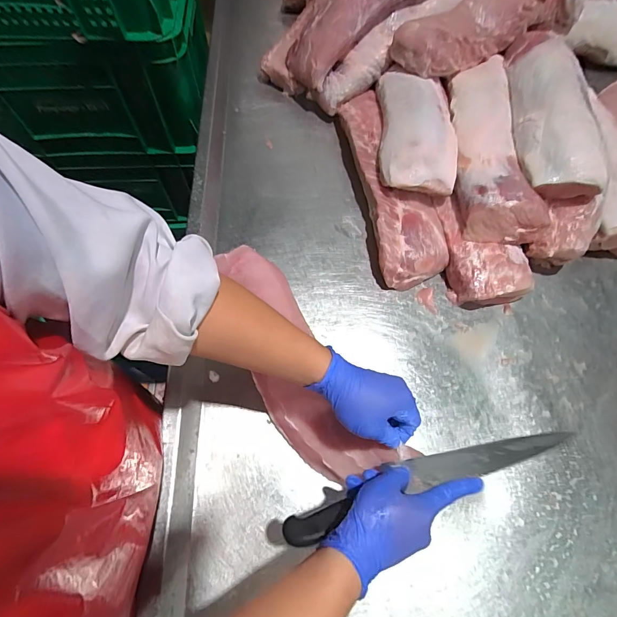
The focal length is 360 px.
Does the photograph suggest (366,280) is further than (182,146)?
No

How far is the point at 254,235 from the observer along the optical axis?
0.674 meters

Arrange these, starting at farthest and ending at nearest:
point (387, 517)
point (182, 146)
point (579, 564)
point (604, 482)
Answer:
point (182, 146)
point (604, 482)
point (579, 564)
point (387, 517)

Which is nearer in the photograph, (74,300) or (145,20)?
(74,300)

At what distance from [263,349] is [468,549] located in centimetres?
38.5

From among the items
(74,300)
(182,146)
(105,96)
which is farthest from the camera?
(182,146)

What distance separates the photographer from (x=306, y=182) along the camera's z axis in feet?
2.462

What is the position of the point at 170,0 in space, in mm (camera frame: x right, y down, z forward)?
(-252, -562, 649)

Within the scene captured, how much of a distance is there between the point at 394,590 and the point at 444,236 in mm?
521

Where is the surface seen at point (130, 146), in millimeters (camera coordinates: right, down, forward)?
(-421, -384, 840)

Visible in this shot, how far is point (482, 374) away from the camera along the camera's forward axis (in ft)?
1.917

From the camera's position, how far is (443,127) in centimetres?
65.7

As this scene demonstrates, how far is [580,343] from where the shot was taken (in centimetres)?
61.4

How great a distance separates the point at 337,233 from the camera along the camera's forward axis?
0.691 m

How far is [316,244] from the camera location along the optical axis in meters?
0.676

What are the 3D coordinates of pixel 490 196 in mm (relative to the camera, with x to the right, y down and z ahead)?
(290, -180, 588)

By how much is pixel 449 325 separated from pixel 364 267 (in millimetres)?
176

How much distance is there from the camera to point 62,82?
702 mm

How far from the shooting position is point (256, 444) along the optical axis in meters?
0.523

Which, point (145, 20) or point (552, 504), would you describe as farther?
point (145, 20)

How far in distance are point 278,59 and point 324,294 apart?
1.960 feet

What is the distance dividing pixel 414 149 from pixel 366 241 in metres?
0.177

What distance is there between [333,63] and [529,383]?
72.0 cm
